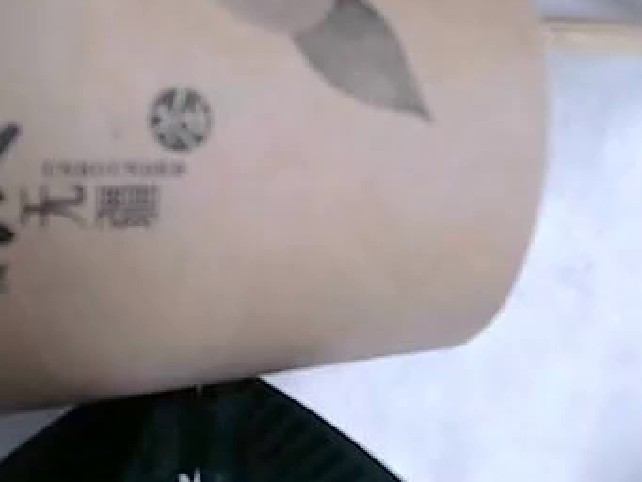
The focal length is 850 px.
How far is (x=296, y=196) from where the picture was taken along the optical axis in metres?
0.09

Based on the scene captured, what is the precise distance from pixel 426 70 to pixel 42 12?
0.04 metres

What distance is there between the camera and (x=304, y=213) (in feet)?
0.28

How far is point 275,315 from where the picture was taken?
0.09 metres

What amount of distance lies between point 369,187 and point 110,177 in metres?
0.03

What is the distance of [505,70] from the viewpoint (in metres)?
0.10

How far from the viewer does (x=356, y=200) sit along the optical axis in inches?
3.53

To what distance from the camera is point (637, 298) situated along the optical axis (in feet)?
0.48

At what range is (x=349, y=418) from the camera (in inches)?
5.48

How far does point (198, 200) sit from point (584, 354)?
0.09 metres

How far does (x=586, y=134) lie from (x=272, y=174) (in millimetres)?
83

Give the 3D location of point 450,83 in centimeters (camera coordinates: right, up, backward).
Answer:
(1.4, 1.7, -9.4)

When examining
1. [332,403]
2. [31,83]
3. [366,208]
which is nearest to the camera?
[31,83]

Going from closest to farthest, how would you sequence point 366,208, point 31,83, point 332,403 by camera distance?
point 31,83 → point 366,208 → point 332,403

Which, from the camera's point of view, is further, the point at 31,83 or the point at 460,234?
the point at 460,234

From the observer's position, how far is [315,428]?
0.372 feet

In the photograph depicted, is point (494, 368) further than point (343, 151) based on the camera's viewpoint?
Yes

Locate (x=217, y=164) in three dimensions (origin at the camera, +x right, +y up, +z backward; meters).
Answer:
(-0.010, 0.007, -0.080)

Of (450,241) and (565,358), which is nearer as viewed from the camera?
(450,241)

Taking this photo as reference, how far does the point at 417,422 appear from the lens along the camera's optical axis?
5.52 inches

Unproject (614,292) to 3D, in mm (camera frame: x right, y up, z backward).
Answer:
(48, -9, -147)
